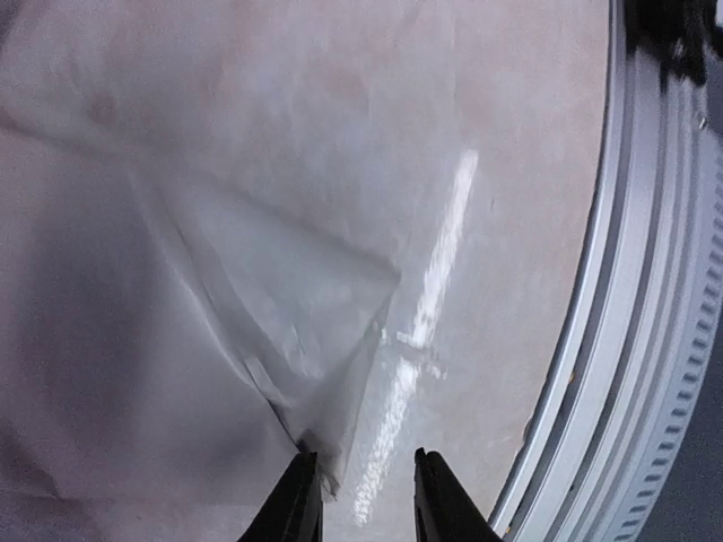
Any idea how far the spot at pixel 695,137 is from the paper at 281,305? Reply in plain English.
Just about 25.7cm.

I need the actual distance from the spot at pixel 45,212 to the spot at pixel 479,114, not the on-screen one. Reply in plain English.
It comes to 19.1cm.

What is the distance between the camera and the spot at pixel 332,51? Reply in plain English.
Estimated at 14.7cm.

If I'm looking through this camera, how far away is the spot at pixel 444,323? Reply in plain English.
It's 15.7cm away.

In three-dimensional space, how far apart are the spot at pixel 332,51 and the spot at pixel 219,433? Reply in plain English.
~16.2cm

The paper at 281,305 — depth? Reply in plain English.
Roughly 14.8cm from the viewpoint.

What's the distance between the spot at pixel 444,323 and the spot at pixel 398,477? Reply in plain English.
It comes to 7.0cm.

